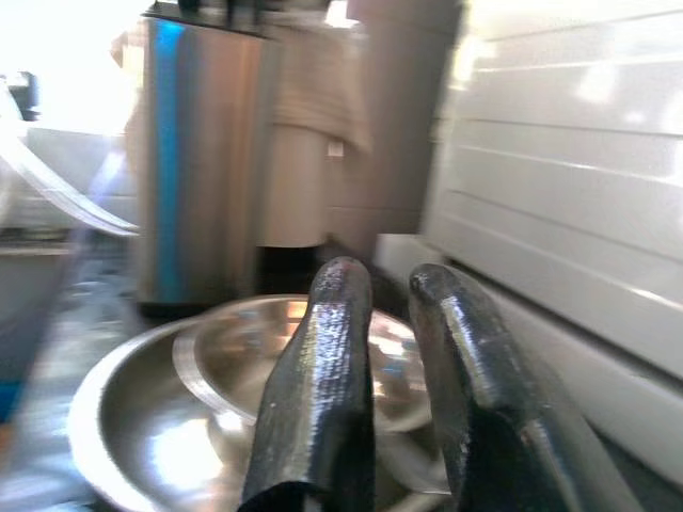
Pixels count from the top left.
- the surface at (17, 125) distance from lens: 49 centimetres
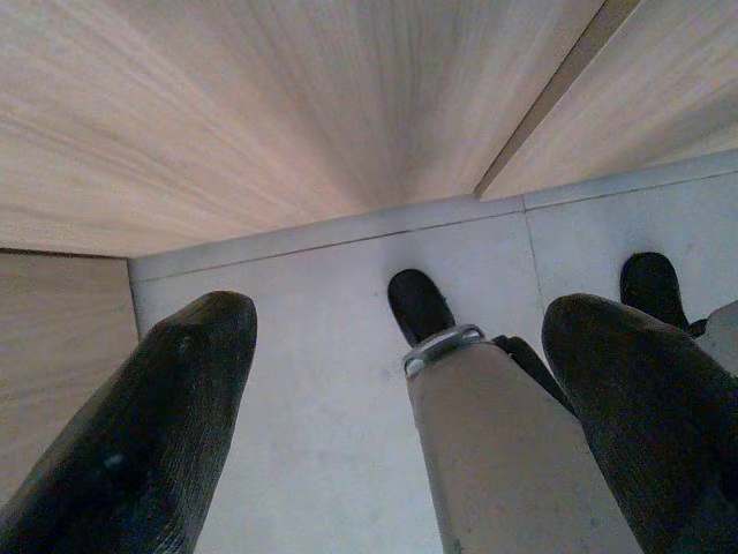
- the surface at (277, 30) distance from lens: 17 centimetres
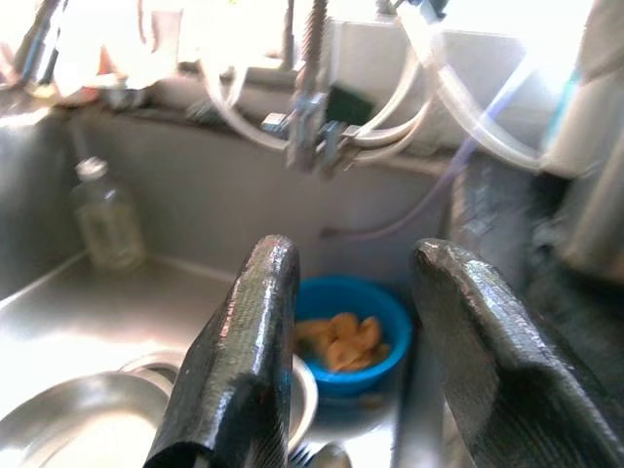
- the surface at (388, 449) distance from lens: 36 centimetres
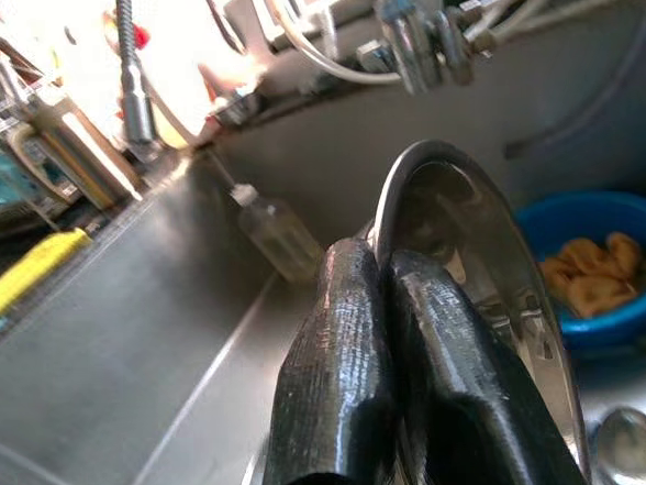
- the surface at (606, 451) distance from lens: 28 centimetres
